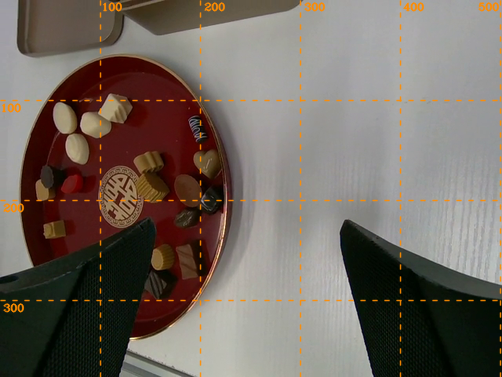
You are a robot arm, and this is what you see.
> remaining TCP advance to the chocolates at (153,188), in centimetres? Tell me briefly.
About 10.8 centimeters along the axis.
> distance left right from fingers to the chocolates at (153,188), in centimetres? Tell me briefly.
Roughly 9.3 centimeters to the left for the chocolates at (153,188).
